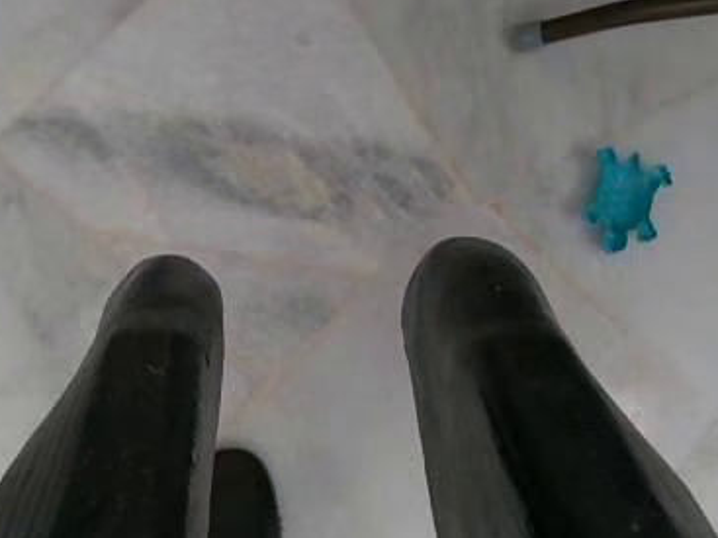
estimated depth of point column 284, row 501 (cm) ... 63.9
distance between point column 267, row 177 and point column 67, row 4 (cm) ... 24.0
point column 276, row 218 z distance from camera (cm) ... 67.7
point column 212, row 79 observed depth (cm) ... 68.8
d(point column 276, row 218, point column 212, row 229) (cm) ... 5.6
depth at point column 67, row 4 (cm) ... 67.8
